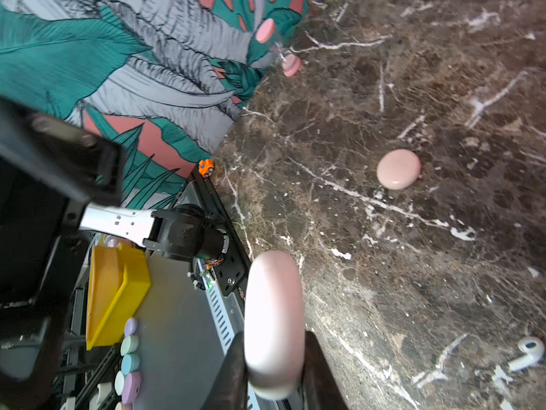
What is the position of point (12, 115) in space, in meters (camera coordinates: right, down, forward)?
(-0.129, -0.041, 0.114)

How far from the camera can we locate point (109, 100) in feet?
1.73

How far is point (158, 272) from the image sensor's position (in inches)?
25.46

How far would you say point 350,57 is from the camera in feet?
1.41

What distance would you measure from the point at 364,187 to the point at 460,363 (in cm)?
20.7

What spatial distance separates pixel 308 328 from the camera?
32.0 cm

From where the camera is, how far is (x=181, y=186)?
72.7cm

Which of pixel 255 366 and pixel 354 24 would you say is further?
pixel 354 24

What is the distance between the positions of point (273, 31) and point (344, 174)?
315 millimetres

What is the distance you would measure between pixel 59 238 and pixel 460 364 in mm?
352

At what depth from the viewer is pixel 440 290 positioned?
240 mm

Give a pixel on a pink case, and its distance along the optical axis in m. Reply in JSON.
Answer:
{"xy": [399, 168], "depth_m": 0.290}

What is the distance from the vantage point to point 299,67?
52.0cm

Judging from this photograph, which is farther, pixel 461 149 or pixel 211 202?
pixel 211 202

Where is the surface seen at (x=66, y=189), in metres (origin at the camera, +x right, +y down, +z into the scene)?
(-0.093, -0.007, 0.103)

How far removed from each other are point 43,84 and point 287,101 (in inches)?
19.50

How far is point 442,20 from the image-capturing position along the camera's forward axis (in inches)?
13.17

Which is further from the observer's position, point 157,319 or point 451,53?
point 157,319
